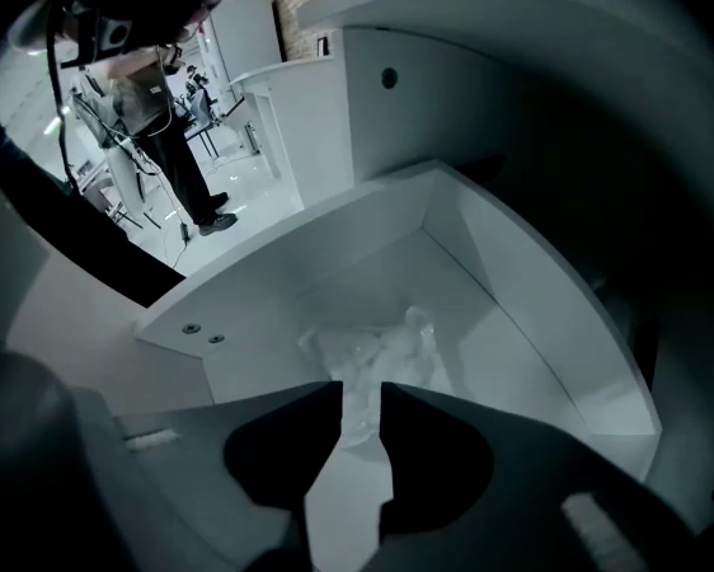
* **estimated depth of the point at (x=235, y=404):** 5 cm.
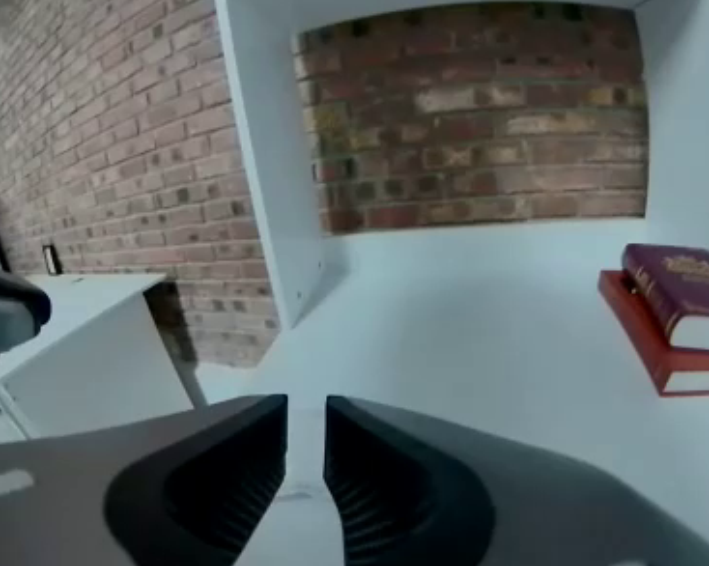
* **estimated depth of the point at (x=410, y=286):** 53 cm.
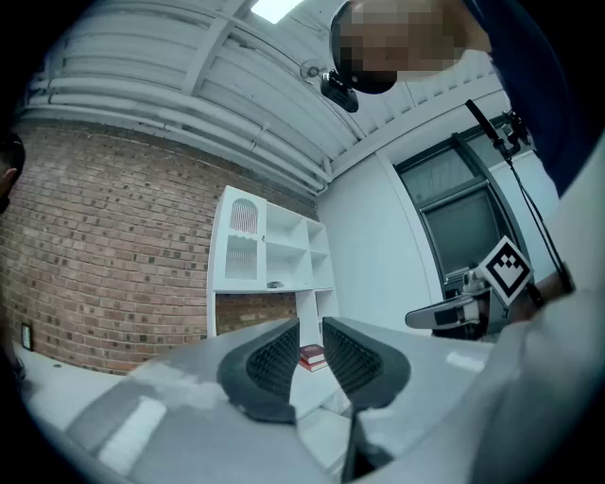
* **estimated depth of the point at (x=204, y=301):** 78 cm.
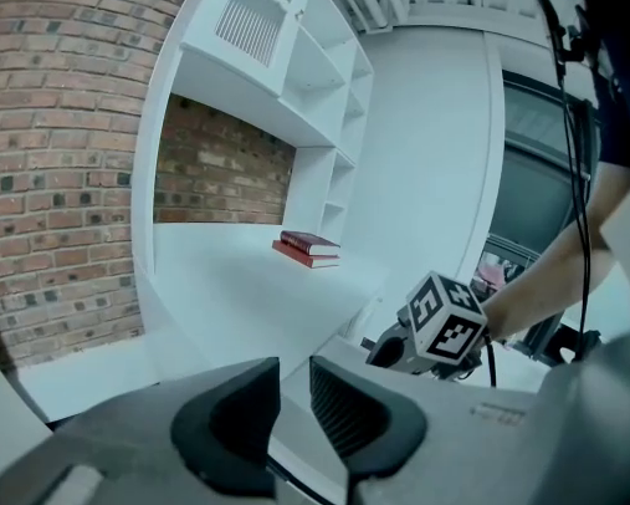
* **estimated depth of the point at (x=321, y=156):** 84 cm.
